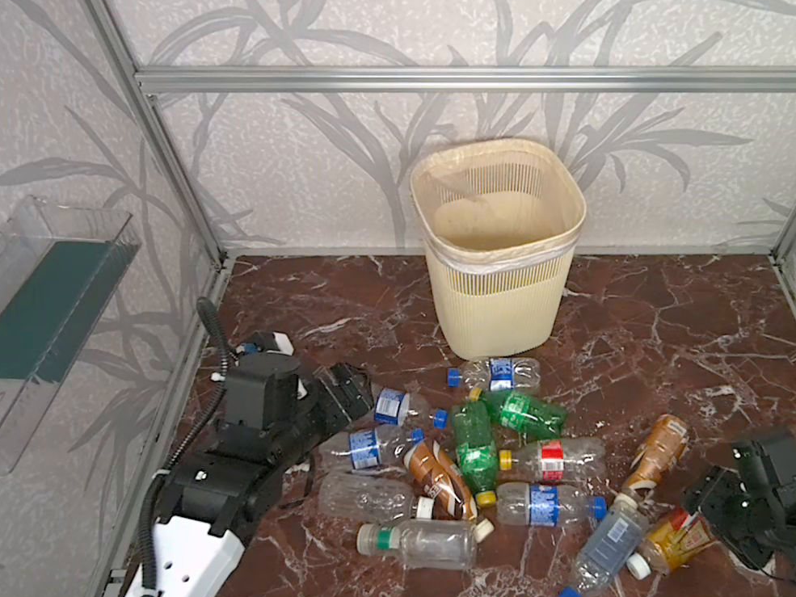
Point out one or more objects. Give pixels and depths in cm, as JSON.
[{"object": "clear bottle blue cap", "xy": [623, 526], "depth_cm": 82.6}, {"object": "large clear bottle white cap", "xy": [351, 500], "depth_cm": 84.6}, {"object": "brown Nescafe coffee bottle", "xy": [434, 468], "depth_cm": 87.9}, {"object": "cream ribbed waste bin", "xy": [501, 221], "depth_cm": 110.4}, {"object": "small bottle blue cap", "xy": [490, 373], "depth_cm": 100.8}, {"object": "aluminium frame bar", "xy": [161, 81], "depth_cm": 96.4}]
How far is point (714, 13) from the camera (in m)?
0.917
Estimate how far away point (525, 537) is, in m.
0.869
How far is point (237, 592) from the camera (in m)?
0.821
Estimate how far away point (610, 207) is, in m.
1.214
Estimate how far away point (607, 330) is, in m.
1.116
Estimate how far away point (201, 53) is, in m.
0.953
